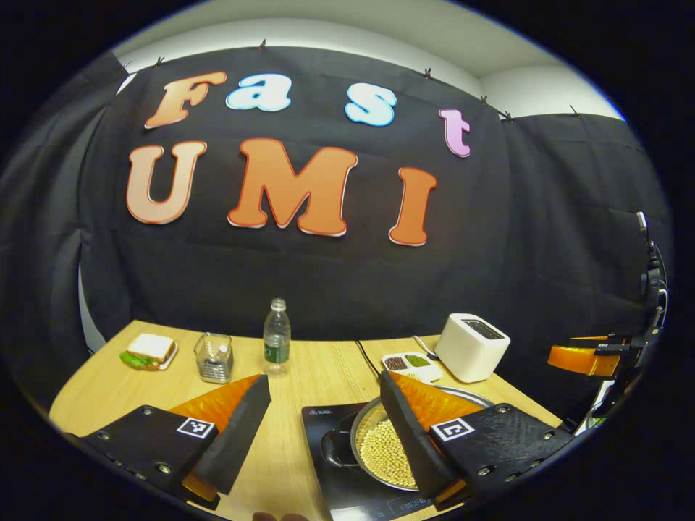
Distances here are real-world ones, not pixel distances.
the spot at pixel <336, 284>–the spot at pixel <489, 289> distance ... 73.7 centimeters
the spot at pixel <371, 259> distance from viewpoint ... 76.3 centimeters
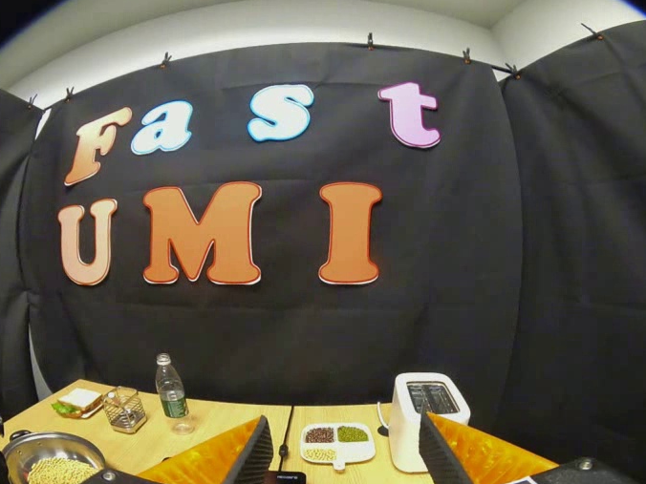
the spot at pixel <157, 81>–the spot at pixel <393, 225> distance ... 101.0 centimeters
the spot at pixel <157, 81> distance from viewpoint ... 84.5 centimeters
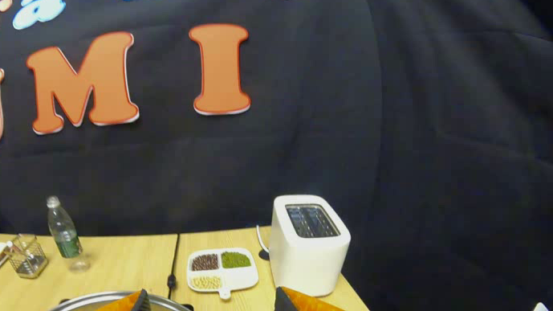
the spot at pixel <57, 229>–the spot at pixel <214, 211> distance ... 46.5 centimeters
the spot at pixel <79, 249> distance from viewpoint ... 43.7 centimeters
